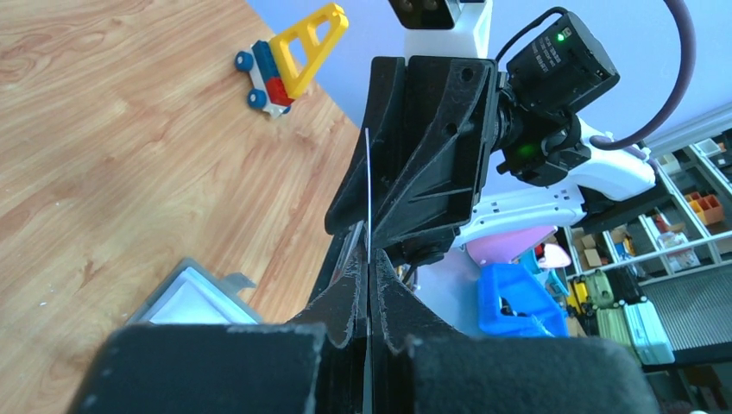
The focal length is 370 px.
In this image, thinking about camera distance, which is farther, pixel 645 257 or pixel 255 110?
pixel 645 257

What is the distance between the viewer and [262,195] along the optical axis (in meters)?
0.482

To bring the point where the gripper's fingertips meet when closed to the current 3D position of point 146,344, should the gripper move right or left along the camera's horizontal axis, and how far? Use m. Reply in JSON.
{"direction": "left", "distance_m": 0.019}

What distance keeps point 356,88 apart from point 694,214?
186.18 inches

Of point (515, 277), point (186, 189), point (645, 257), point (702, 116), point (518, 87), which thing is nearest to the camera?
point (518, 87)

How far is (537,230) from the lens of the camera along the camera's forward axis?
0.832 meters

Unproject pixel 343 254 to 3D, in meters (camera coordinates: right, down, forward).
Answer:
(-0.044, 0.066, 0.556)

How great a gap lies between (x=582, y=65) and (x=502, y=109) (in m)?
0.057

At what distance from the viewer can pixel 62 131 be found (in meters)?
0.329

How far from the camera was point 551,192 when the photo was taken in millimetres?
525

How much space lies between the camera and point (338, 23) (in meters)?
0.472

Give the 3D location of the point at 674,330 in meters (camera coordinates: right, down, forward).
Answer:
(2.966, 1.182, 3.625)

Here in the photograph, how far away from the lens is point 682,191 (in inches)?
165.47

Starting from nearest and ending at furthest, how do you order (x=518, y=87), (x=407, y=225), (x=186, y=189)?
(x=407, y=225) → (x=518, y=87) → (x=186, y=189)

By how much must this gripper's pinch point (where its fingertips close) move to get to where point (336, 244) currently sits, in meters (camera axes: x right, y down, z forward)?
(-0.053, 0.033, 0.404)

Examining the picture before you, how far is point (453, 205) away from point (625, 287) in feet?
14.810

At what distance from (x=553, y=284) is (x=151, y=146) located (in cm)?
409.5

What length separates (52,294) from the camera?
0.278m

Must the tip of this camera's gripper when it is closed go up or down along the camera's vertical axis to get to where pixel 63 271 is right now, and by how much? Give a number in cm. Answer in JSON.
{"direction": "down", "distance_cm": 3.0}

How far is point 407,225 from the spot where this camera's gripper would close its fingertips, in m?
0.075

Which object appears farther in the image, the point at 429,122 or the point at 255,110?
the point at 255,110

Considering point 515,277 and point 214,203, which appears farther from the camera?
point 515,277

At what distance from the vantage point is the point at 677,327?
11.941 feet

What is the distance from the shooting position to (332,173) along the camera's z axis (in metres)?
0.620

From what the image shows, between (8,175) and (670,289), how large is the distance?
16.422ft

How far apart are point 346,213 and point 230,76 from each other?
1.322 feet

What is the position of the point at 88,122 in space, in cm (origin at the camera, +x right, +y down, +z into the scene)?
(-27.0, -8.4, 35.0)
